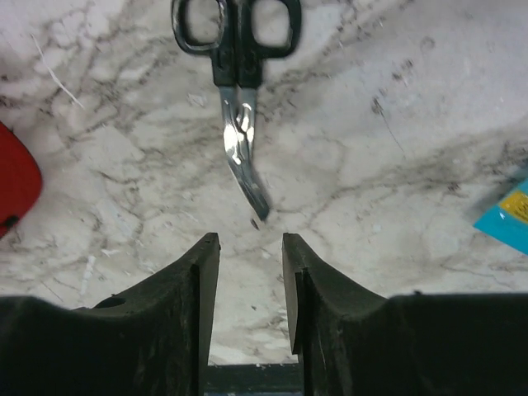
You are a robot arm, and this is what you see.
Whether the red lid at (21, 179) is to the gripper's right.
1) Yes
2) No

2

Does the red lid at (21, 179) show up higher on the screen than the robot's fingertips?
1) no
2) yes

2

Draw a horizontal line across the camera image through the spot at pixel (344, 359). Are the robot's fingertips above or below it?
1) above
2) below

1

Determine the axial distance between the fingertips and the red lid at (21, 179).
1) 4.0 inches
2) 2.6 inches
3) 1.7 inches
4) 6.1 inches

2

